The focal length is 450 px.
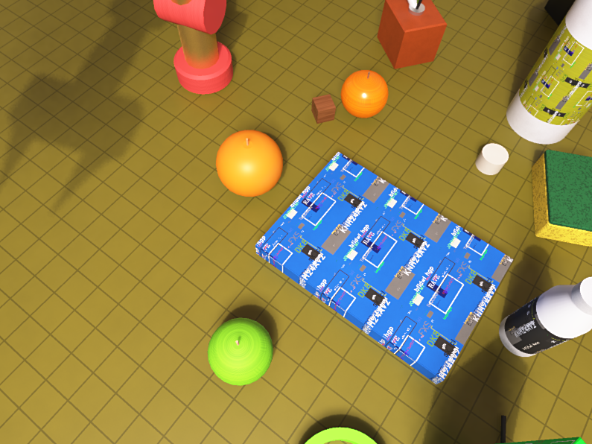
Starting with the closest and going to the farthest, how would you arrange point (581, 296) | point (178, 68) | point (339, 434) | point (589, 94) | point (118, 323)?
point (581, 296), point (339, 434), point (118, 323), point (589, 94), point (178, 68)

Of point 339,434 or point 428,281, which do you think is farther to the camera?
point 428,281

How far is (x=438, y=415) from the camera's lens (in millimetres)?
464

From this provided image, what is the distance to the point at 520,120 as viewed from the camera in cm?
62.2

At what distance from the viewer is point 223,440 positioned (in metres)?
0.449

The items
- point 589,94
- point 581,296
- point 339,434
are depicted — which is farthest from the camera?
point 589,94

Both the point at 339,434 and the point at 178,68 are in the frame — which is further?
the point at 178,68

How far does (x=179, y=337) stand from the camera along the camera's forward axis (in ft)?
1.623

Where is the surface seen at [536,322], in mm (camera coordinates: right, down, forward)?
(229, 95, 432)

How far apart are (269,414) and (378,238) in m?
0.225

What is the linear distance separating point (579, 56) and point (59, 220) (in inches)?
25.07

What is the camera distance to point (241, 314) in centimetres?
50.8

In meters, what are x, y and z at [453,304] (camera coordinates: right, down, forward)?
(0.172, 0.089, 0.495)

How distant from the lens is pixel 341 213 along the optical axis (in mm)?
544

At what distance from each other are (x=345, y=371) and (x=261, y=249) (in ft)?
0.532

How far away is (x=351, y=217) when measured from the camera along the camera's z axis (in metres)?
0.542

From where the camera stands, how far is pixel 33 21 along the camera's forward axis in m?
0.720

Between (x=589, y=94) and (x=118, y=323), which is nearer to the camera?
(x=118, y=323)

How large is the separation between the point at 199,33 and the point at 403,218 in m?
0.349

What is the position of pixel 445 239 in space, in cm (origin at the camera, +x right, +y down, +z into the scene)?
(17.5, 2.0, 53.1)

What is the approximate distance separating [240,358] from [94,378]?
0.547 ft

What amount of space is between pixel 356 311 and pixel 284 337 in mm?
84

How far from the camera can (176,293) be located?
518mm
